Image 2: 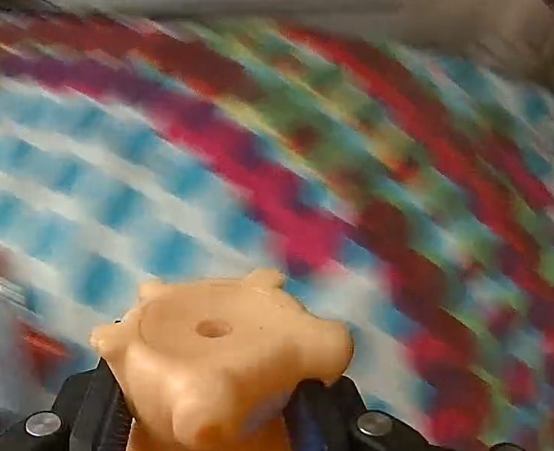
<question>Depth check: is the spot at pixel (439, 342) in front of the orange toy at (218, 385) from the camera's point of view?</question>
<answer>no</answer>
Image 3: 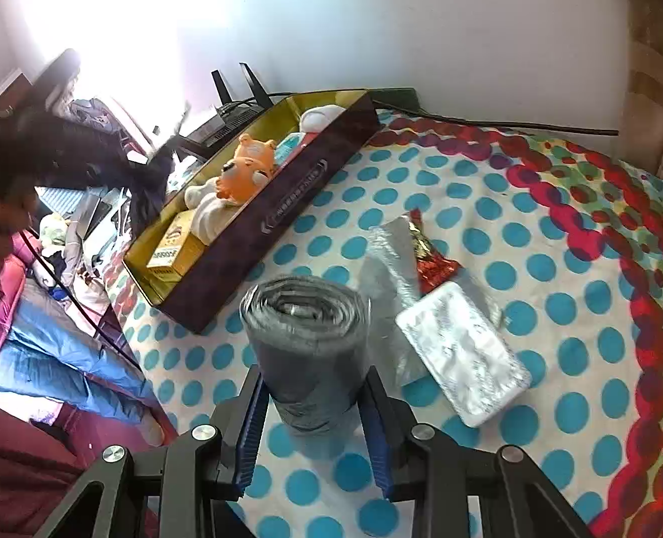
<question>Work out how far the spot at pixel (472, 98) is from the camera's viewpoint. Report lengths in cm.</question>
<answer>30.3cm</answer>
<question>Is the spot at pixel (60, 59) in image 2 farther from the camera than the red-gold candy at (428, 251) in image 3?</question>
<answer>yes</answer>
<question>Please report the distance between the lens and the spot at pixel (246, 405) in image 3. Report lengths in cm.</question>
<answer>8.7cm</answer>
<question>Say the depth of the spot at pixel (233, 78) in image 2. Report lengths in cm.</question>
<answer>25.4cm</answer>
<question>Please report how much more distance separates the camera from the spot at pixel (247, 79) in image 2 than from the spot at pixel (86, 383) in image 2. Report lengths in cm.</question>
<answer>16.7cm</answer>
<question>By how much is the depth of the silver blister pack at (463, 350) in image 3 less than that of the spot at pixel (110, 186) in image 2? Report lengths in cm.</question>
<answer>6.4cm</answer>
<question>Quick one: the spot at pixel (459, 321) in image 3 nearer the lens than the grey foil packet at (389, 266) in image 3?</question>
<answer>yes</answer>
